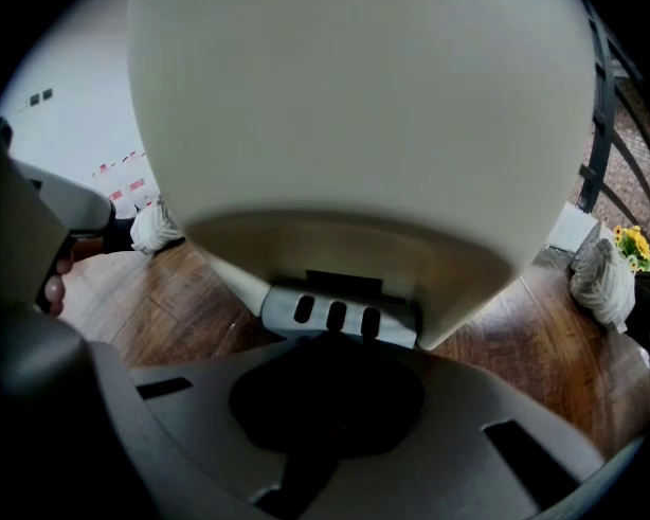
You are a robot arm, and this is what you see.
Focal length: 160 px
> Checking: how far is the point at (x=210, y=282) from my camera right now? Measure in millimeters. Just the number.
174
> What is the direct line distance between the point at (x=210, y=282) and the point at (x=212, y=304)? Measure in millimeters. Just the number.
39
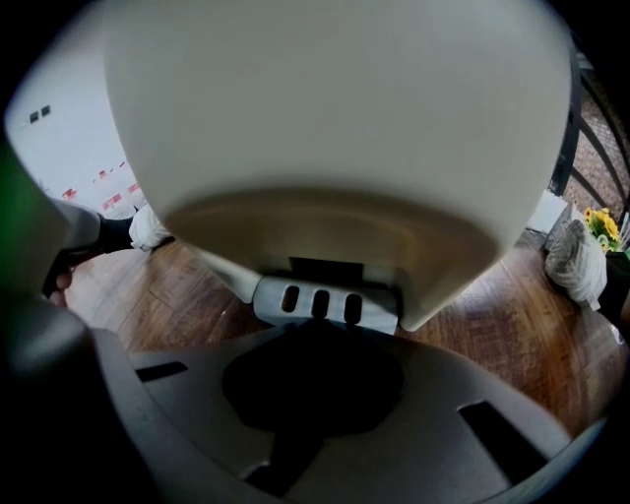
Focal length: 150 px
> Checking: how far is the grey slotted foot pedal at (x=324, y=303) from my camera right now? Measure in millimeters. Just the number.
113
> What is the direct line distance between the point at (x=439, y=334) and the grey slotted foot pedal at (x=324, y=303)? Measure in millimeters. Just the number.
100
